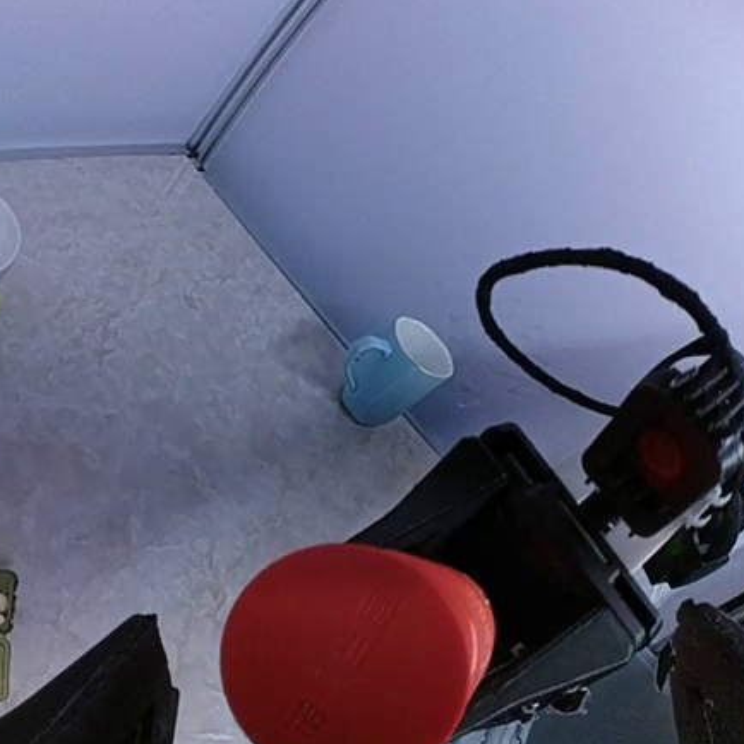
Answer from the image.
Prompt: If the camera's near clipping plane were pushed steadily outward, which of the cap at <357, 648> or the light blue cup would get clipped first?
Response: the cap

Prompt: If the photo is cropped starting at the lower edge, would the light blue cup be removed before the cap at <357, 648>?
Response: no

